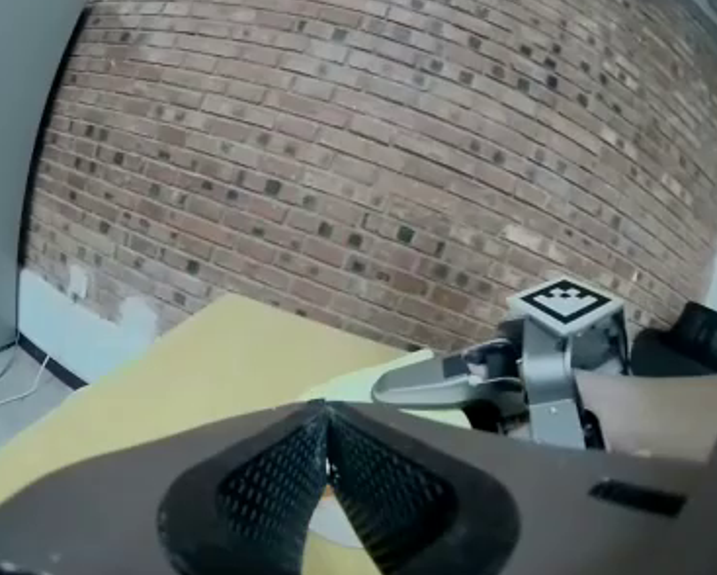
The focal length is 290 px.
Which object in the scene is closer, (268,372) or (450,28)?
(268,372)

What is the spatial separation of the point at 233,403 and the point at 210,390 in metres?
0.03

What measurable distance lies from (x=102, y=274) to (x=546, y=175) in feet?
4.91

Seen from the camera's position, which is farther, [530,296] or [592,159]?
[592,159]

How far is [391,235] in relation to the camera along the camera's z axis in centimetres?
80.0

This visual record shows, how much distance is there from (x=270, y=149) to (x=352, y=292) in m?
0.47

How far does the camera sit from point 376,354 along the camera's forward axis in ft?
2.03

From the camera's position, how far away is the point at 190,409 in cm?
28.5

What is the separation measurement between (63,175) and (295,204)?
946 millimetres

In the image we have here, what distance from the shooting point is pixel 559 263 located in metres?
0.82

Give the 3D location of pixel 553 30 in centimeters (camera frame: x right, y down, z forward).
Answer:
(65.0, -78.5, 65.1)

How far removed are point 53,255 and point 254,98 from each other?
1018 millimetres

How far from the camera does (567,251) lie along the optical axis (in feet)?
2.68

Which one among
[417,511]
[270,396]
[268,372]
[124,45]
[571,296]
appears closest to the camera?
[417,511]

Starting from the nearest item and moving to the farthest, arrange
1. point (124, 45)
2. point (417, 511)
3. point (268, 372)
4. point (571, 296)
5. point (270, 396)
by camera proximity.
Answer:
point (417, 511) < point (571, 296) < point (270, 396) < point (268, 372) < point (124, 45)

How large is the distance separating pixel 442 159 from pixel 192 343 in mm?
735

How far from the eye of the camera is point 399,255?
0.81 meters

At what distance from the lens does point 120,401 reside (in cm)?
24.3

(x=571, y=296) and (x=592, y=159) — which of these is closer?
(x=571, y=296)

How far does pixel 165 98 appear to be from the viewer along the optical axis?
0.70 metres

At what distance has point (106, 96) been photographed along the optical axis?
26.84 inches

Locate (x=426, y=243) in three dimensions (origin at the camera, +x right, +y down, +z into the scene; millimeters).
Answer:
(190, -119, 806)

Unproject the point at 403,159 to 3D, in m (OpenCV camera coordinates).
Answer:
(0.126, -0.343, 0.750)
